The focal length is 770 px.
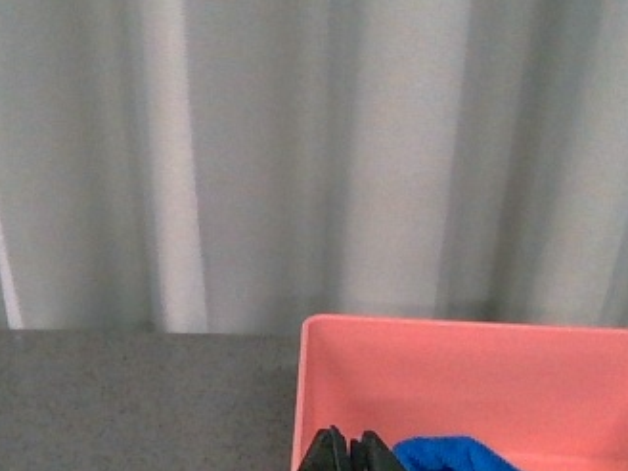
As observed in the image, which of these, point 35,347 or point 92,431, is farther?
point 35,347

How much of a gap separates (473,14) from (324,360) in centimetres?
26.4

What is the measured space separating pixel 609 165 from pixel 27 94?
44.2 centimetres

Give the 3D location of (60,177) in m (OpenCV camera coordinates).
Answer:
(-0.209, -0.048, 0.620)

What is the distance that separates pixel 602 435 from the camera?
52.4 centimetres

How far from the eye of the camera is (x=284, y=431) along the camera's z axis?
0.549 metres

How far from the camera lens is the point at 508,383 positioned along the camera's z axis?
51.0 cm

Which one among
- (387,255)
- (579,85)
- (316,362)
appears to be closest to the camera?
(316,362)

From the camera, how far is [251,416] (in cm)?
56.4

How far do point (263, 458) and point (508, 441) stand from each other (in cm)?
17.0

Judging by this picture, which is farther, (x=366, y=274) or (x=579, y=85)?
(x=366, y=274)

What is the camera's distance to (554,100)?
0.592 meters

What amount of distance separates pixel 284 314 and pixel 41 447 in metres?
0.246

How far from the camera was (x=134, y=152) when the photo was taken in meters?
0.621

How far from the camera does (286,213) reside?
2.100ft

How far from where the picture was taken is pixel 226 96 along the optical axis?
58.2 cm

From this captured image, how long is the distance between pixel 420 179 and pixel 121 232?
0.264 metres

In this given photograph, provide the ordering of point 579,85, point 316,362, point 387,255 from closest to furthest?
point 316,362
point 579,85
point 387,255

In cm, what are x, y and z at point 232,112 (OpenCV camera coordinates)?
(-6.3, -9.4, 58.9)

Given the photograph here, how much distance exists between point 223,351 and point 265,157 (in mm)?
167

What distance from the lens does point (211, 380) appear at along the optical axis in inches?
23.79

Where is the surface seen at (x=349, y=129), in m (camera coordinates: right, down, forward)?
(0.026, -0.081, 0.595)
